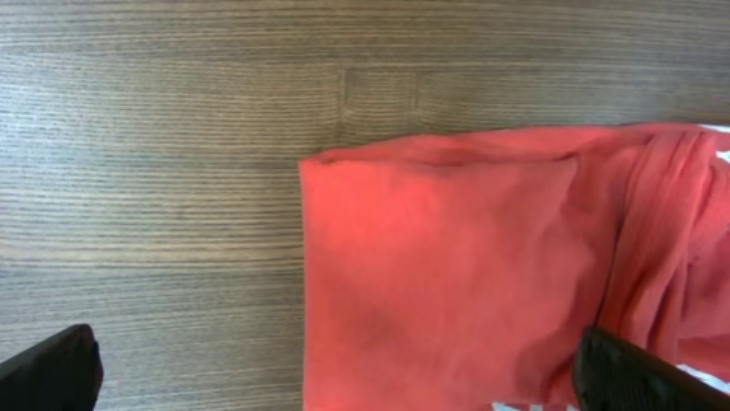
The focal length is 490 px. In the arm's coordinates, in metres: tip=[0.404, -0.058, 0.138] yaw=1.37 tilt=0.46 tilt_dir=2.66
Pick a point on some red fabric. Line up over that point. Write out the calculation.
Red fabric: pixel (485, 233)
Where the gripper would land: (296, 239)
Offset right in the picture ≈ 0.094 m
Offset up in the picture ≈ 0.003 m
Picture right, in the arm's axes = (cos(yaw), sin(yaw)) = (cos(1.37), sin(1.37)) = (0.199, 0.980)
Picture up, in the arm's axes = (-sin(yaw), cos(yaw)) = (-0.980, 0.199)
Move = offset right · picture right + offset up · picture up = 0.094 · (0.199, 0.980) + 0.003 · (-0.980, 0.199) = (0.016, 0.093) m
Goal = tip + move = (0.404, -0.058) + (0.016, 0.093) = (0.420, 0.035) m
Distance to move = √(0.016² + 0.093²) = 0.094 m
Lined up to begin with (within 0.02 m)? 0.094 ≥ 0.02, so no
